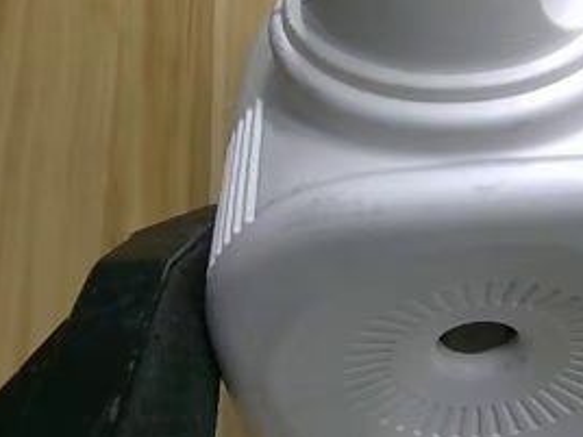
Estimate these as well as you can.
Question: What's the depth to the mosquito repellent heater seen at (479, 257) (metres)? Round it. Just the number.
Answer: 0.08

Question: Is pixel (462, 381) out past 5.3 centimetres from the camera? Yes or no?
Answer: yes

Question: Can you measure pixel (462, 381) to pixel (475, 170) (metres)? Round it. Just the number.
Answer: 0.03

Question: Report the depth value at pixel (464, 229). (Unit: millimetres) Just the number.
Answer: 73

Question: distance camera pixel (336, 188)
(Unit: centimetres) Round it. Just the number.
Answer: 8

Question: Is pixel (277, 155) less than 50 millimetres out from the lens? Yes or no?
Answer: no

